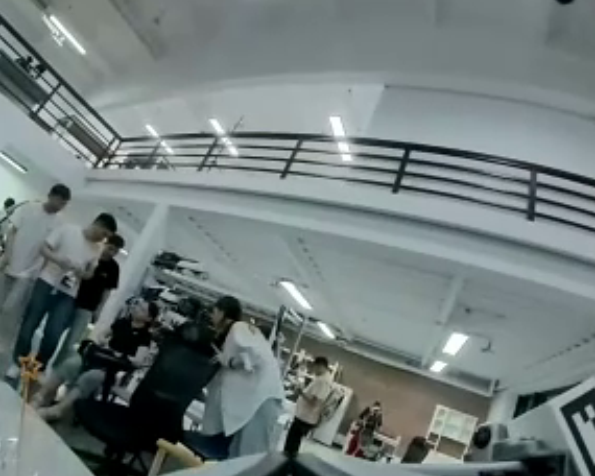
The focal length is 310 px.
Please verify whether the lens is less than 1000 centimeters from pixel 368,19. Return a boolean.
true

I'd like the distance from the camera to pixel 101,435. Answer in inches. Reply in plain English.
Measured from the camera, pixel 101,435 is 49.1 inches away.

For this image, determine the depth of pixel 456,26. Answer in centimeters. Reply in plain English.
Relative to the camera, pixel 456,26 sits at a depth of 402.2 centimeters.

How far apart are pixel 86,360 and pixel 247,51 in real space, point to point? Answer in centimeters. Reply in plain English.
Straight-line distance, pixel 86,360 to pixel 247,51: 550.4 centimeters.

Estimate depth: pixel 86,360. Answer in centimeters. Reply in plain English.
The distance between the lens and pixel 86,360 is 202.1 centimeters.

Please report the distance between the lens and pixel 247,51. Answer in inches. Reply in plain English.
In this image, the depth of pixel 247,51 is roughly 212.5 inches.

